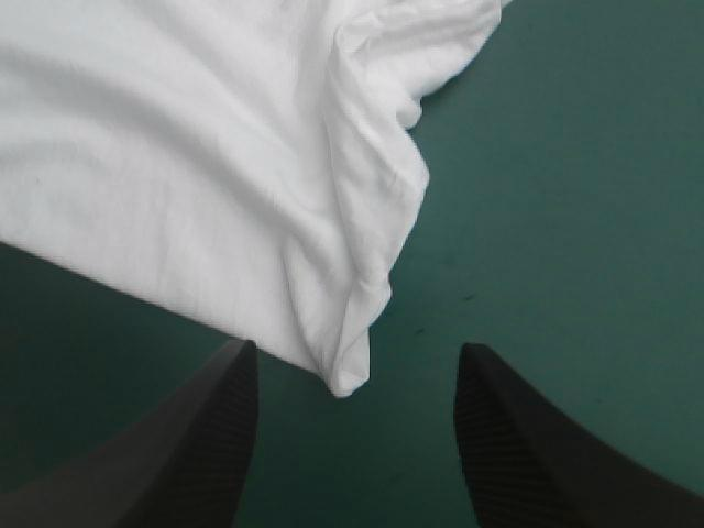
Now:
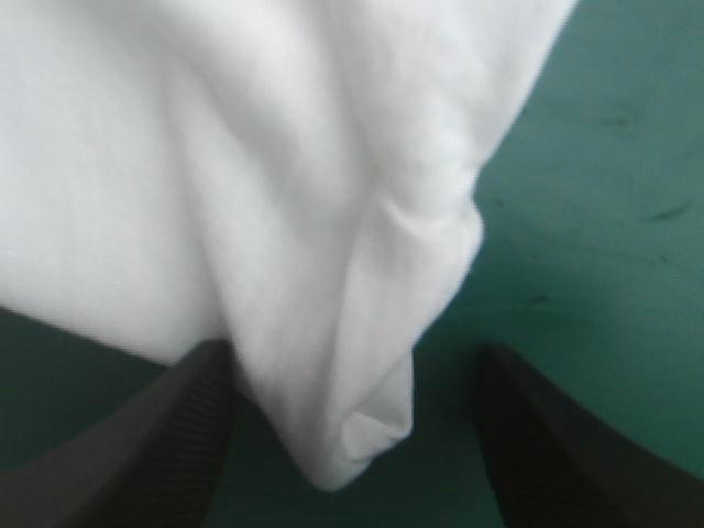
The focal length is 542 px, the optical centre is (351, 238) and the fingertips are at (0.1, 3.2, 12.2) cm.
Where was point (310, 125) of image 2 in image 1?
[334, 256]
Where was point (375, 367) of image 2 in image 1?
[353, 334]
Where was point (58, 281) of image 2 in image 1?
[230, 311]
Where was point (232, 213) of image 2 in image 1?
[304, 287]
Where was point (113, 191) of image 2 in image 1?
[256, 279]
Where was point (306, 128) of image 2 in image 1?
[333, 257]
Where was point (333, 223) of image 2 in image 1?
[340, 290]
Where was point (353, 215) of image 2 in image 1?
[350, 287]
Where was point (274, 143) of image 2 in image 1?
[322, 262]
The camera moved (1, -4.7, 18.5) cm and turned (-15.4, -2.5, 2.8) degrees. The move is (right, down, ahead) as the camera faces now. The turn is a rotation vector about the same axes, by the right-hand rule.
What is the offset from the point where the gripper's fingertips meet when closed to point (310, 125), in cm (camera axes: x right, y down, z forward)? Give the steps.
Same point in image 1: (334, 256)
Lens distortion: small
Corrected for the turn = (334, 256) rotated by (15.4, 2.5, -2.8) degrees = (355, 108)
Disparity in x = 355 - 310 = 45 px
Pixels from centre = 355 - 351 = 4 px
Depth = (focal length * move right - pixels from centre * move ahead) / disparity = (542 * 1 - 4 * 18.5) / 45 = (542 - 74) / 45 = 468 / 45 = 10.4 cm
Right of the camera = (x - centre x) * depth / focal length = (310 - 351) * 10.4 / 542 = -0.8 cm
Down from the camera = (y - centre y) * depth / focal length = (125 - 238) * 10.4 / 542 = -2.2 cm
Offset = (right, down, depth) - fingertips = (-0.8, -2.2, 10.4) - (0.1, 3.2, 12.2) = (-0.9, -5.4, -1.8) cm
Is that point where the fingertips would close? no
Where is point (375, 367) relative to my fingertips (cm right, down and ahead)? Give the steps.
Same point in image 1: (353, 334)
Lens distortion: small
Corrected for the turn = (353, 334) rotated by (15.4, 2.5, -2.8) degrees = (378, 186)
Disparity in y = 186 - 367 = -181 px
Pixels from centre = 186 - 238 = -52 px
Depth = (focal length * move down - pixels from centre * move ahead) / disparity = (542 * (-4.7) - (-52) * 18.5) / (-181) = (-2547.4 - (-962)) / (-181) = -1585.4 / (-181) = 8.8 cm
Right of the camera = (x - centre x) * depth / focal length = (375 - 351) * 8.8 / 542 = 0.4 cm
Down from the camera = (y - centre y) * depth / focal length = (367 - 238) * 8.8 / 542 = 2.1 cm
Offset = (right, down, depth) - fingertips = (0.4, 2.1, 8.8) - (0.1, 3.2, 12.2) = (0.3, -1.1, -3.4) cm
Is that point where the fingertips would close? no
